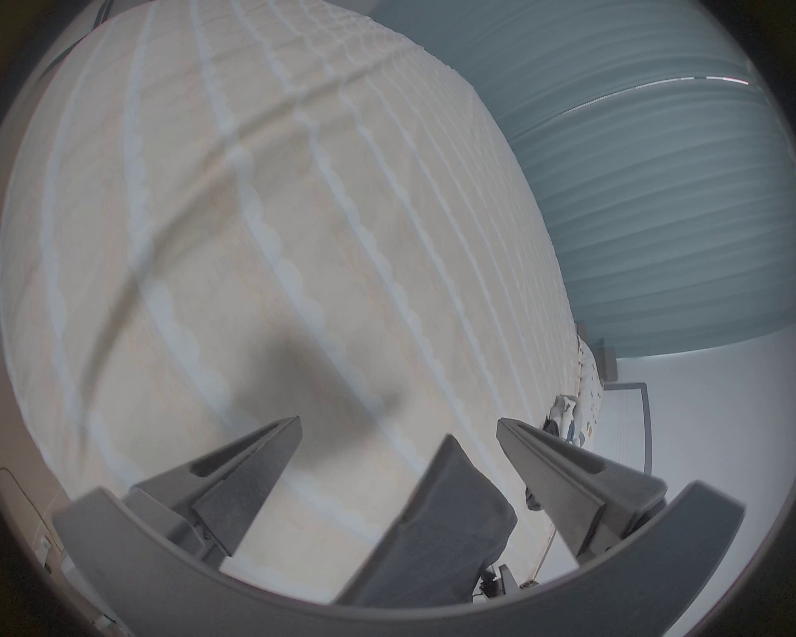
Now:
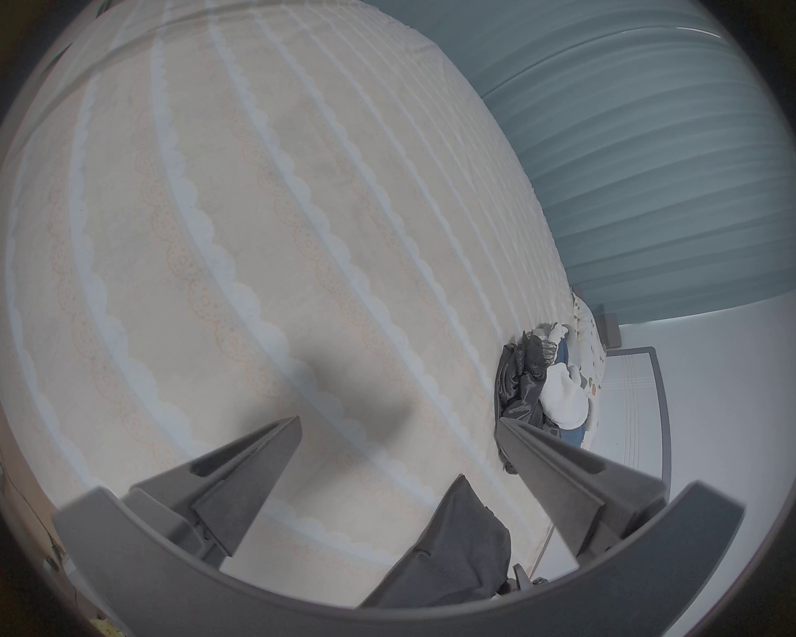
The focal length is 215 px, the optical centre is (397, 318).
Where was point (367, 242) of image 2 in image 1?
[490, 433]
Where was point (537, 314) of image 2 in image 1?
[554, 392]
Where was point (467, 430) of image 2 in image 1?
[515, 497]
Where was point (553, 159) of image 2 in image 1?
[569, 210]
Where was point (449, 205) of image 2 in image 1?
[519, 360]
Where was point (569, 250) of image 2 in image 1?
[576, 293]
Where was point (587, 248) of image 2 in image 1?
[592, 291]
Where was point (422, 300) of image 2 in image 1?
hidden
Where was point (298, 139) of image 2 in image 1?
[461, 381]
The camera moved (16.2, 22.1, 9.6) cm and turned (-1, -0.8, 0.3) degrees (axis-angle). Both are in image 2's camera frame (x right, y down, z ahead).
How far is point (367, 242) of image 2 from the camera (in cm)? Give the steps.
Same point in image 1: (490, 433)
Lens distortion: too large to triangulate
Estimated depth: about 17.4 cm
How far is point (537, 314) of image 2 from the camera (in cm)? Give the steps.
Same point in image 1: (554, 392)
Lens distortion: too large to triangulate
Estimated depth: about 44.4 cm
